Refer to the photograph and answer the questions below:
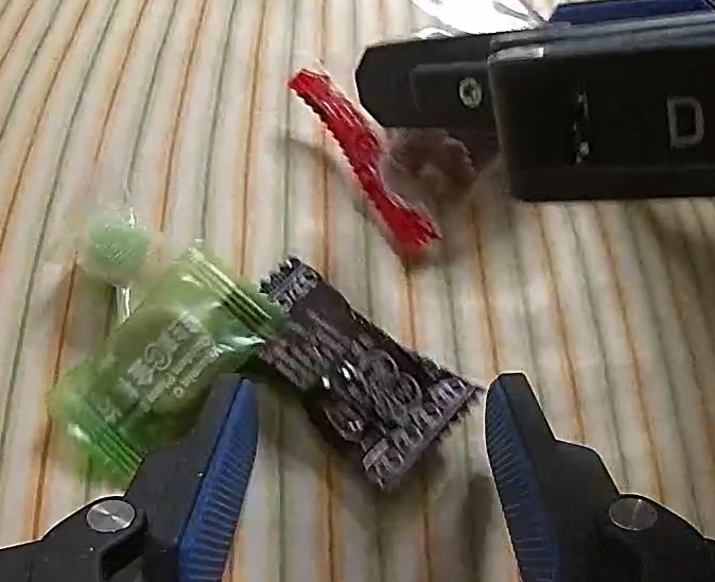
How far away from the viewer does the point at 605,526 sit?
74 mm

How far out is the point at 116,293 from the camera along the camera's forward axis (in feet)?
0.433

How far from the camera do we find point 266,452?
0.406 ft

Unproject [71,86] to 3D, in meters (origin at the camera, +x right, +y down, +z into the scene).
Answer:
(-0.078, -0.054, 0.158)

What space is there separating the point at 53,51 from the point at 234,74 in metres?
0.055

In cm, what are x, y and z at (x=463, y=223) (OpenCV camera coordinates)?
(2.6, -1.7, 16.0)

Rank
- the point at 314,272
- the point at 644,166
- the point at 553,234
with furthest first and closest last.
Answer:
the point at 553,234
the point at 314,272
the point at 644,166

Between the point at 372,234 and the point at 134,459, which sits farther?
the point at 372,234

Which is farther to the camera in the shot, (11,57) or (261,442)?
(11,57)

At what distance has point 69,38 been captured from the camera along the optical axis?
167mm

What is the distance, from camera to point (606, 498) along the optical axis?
0.266 feet

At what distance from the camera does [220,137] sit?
159mm

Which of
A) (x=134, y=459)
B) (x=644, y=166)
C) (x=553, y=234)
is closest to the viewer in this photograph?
(x=644, y=166)

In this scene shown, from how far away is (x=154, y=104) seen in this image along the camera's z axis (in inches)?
6.32

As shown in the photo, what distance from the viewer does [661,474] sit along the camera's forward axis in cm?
13.6

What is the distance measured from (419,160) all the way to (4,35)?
0.129m

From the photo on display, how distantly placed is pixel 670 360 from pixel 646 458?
1.13 inches

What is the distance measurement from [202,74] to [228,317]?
3.17 inches

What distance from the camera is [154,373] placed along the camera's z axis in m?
0.119

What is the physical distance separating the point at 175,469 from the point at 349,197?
0.088 m

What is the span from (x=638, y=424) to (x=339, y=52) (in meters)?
0.131

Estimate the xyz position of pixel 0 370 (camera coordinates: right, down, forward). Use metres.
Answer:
(-0.073, 0.018, 0.119)

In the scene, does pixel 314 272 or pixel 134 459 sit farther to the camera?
pixel 314 272
